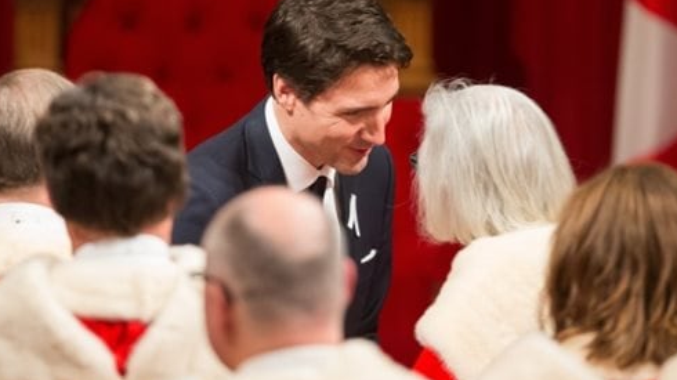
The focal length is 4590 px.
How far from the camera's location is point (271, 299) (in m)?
5.06

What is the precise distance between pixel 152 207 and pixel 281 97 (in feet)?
7.83

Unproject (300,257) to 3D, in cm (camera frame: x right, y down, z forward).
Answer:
(-4, 7, 508)

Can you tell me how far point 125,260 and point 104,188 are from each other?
96mm

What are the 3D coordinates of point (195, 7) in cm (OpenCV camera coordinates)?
(-43, -55, 1377)

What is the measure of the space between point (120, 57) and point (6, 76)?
636cm

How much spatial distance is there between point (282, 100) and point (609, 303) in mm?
2251

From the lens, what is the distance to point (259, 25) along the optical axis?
44.8 ft

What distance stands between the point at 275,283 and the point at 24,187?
6.64 feet

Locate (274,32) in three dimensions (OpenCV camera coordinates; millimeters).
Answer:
(-116, -284, 8274)

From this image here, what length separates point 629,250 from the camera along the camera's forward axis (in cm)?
606

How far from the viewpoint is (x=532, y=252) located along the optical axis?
285 inches

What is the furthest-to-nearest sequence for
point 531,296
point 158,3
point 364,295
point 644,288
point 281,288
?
point 158,3, point 364,295, point 531,296, point 644,288, point 281,288

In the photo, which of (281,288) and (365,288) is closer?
(281,288)

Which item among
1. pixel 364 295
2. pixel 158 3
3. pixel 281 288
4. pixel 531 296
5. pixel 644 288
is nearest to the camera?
pixel 281 288

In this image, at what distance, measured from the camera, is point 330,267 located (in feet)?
16.7

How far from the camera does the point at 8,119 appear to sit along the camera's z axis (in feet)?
23.1

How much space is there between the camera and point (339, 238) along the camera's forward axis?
525 centimetres

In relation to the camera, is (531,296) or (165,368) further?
(531,296)

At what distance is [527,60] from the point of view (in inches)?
553

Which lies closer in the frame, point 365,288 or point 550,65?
point 365,288

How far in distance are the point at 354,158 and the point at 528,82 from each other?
19.4 feet

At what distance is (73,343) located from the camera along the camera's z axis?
5674mm
